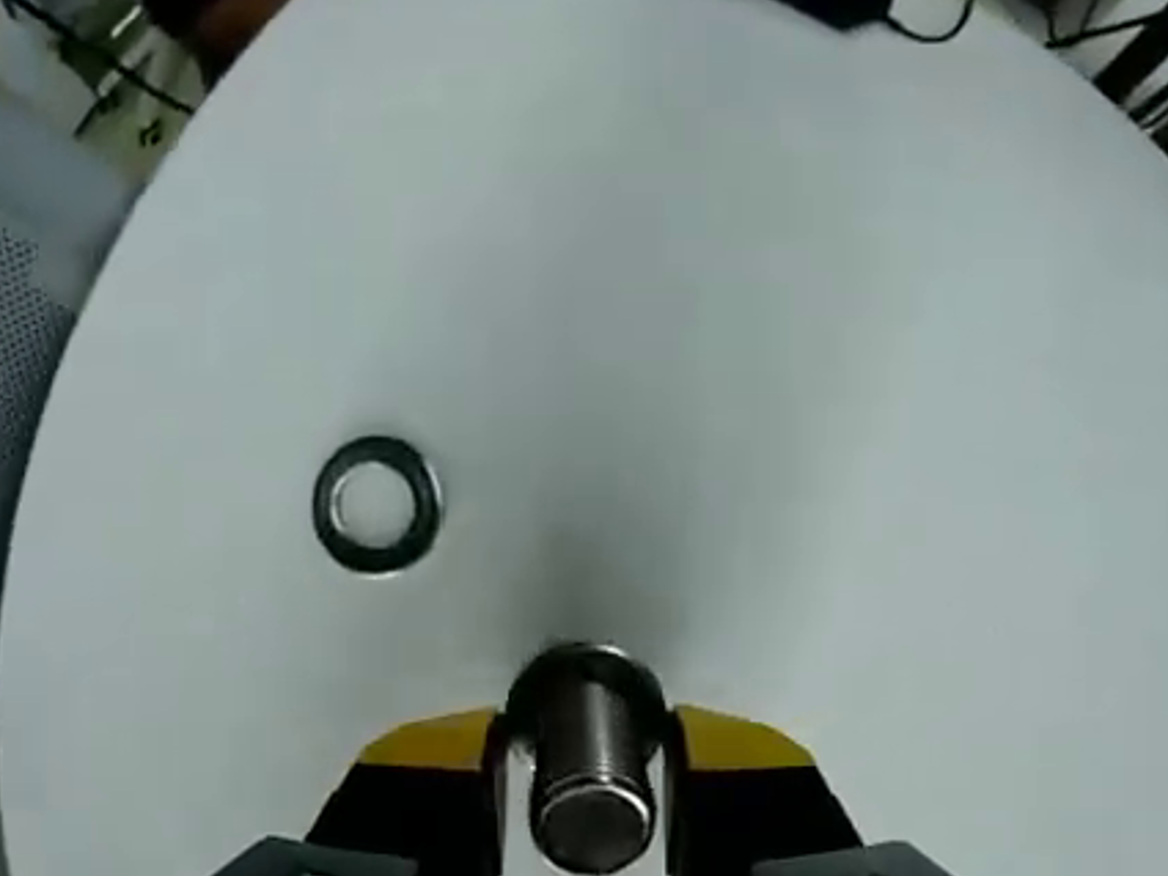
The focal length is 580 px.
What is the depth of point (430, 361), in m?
0.150
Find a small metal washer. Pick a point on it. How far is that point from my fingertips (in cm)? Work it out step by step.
Where the fingertips would meet: at (608, 697), depth ≈ 12.8 cm
Small metal washer: at (386, 451), depth ≈ 14.5 cm
Forward = object depth - fingertip depth = 14.5 - 12.8 = 1.7 cm
Right of the fingertips ≈ -5.6 cm
Down from the fingertips ≈ -5.8 cm
Distance = sqrt(forward^2 + right^2 + down^2) = sqrt(1.7^2 + (-5.6)^2 + (-5.8)^2) = 8.2 cm
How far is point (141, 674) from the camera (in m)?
0.141
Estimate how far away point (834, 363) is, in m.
0.148
